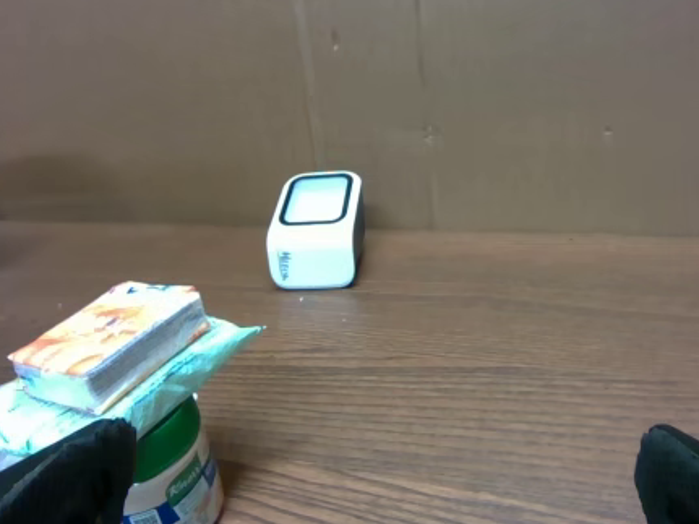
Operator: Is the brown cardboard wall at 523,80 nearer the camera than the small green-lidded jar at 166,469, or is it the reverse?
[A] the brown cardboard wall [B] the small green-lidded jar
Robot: B
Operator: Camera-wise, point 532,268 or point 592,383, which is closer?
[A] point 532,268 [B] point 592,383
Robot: B
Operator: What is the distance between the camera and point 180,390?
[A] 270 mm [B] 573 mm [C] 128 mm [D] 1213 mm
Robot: A
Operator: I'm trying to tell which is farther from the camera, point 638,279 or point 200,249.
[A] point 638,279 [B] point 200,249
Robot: B
